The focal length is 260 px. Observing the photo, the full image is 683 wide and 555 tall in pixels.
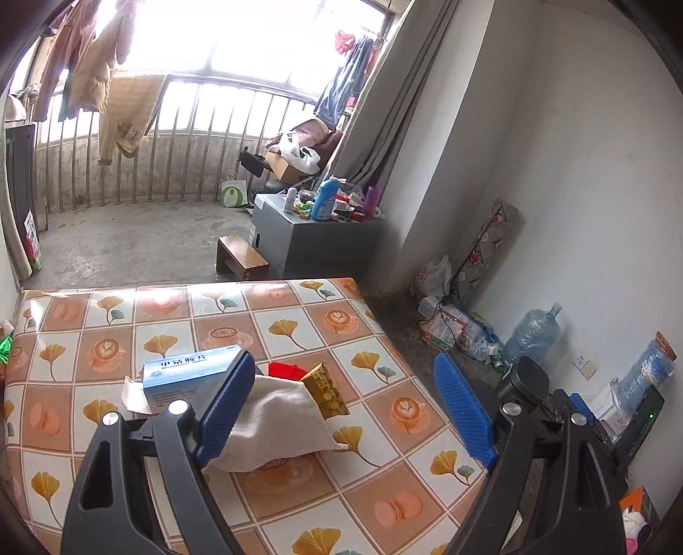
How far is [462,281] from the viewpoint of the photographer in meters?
1.560

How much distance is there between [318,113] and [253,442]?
69.99 inches

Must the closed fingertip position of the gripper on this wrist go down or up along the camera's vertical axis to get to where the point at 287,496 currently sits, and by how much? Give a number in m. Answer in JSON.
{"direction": "down", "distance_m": 0.181}

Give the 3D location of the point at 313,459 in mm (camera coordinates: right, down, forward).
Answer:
(-32, 194, 250)

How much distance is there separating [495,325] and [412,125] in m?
1.357

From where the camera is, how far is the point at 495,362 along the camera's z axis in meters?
1.261

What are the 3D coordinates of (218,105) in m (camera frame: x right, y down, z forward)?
(-0.952, -1.411, 1.519)

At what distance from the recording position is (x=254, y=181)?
2064mm

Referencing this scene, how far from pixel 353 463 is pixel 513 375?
3.574 ft

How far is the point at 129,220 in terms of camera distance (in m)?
1.344

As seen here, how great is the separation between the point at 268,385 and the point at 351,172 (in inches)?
54.59

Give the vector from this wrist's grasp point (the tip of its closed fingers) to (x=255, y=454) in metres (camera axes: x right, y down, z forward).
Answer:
(-0.085, 0.131, 0.082)

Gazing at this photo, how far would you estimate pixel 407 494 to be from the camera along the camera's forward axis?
23.3 cm

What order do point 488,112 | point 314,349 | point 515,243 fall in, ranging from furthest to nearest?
point 515,243 → point 488,112 → point 314,349

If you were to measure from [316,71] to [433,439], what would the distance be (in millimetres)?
2744

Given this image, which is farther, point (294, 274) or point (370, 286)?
point (370, 286)

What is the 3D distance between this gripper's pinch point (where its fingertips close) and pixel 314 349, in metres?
0.275

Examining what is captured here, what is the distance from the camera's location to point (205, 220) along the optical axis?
5.452ft

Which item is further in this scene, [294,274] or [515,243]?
[515,243]

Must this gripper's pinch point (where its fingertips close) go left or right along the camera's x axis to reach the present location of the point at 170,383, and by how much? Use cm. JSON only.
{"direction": "left", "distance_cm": 17.0}

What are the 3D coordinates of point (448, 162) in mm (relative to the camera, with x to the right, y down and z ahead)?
(550, -642, 1170)

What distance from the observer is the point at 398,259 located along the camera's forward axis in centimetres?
143.1

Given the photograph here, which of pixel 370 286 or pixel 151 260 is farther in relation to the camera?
pixel 370 286

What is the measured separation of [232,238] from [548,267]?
1773mm

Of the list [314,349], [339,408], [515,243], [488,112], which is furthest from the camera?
[515,243]

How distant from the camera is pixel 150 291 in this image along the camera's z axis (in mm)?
368

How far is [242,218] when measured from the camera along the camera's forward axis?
1.839 meters
